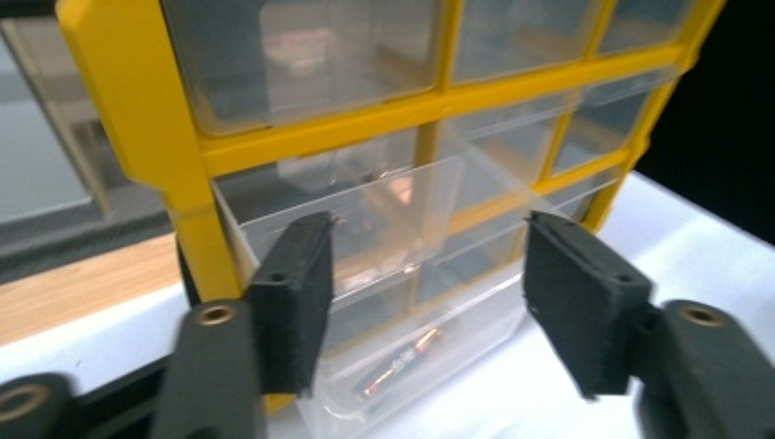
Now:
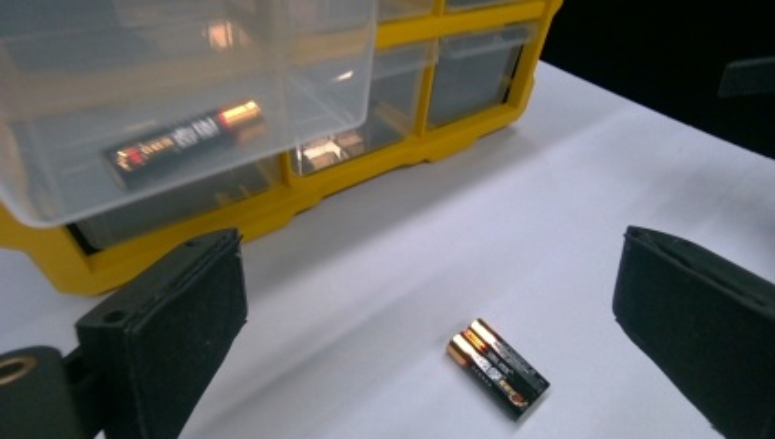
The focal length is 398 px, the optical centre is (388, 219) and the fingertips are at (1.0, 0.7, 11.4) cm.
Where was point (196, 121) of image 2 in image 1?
[402, 352]
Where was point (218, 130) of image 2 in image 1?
[415, 354]
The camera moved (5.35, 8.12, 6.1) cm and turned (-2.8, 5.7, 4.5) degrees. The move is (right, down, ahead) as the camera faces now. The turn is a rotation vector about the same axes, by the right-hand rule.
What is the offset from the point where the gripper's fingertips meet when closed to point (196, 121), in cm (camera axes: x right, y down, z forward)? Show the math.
In image 1: (402, 352)
Lens distortion: small
Without the rotation = (402, 352) rotated by (2.8, -5.7, -4.5) degrees = (372, 331)
Disparity in y = 331 - 121 = 210 px
Pixels from centre = 331 - 219 = 112 px
Depth = (focal length * move down - pixels from centre * move ahead) / disparity = (398 * 8.12 - 112 * 6.1) / 210 = (3231.76 - 683.2) / 210 = 2548.56 / 210 = 12.1 cm
Right of the camera = (x - centre x) * depth / focal length = (196 - 388) * 12.1 / 398 = -5.8 cm
Down from the camera = (y - centre y) * depth / focal length = (121 - 219) * 12.1 / 398 = -3.0 cm
Offset = (right, down, depth) - fingertips = (-5.8, -3.0, 12.1) - (1.0, 0.7, 11.4) = (-6.8, -3.7, 0.7) cm
If I closed now, would that point be between the fingertips? no
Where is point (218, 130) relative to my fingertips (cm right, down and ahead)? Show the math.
In image 1: (415, 354)
Lens distortion: small
Without the rotation = (415, 354) rotated by (2.8, -5.7, -4.5) degrees = (385, 331)
Disparity in y = 331 - 130 = 201 px
Pixels from centre = 331 - 219 = 112 px
Depth = (focal length * move down - pixels from centre * move ahead) / disparity = (398 * 8.12 - 112 * 6.1) / 201 = (3231.76 - 683.2) / 201 = 2548.56 / 201 = 12.7 cm
Right of the camera = (x - centre x) * depth / focal length = (218 - 388) * 12.7 / 398 = -5.4 cm
Down from the camera = (y - centre y) * depth / focal length = (130 - 219) * 12.7 / 398 = -2.8 cm
Offset = (right, down, depth) - fingertips = (-5.4, -2.8, 12.7) - (1.0, 0.7, 11.4) = (-6.4, -3.5, 1.3) cm
If I closed now, would that point be between the fingertips? no
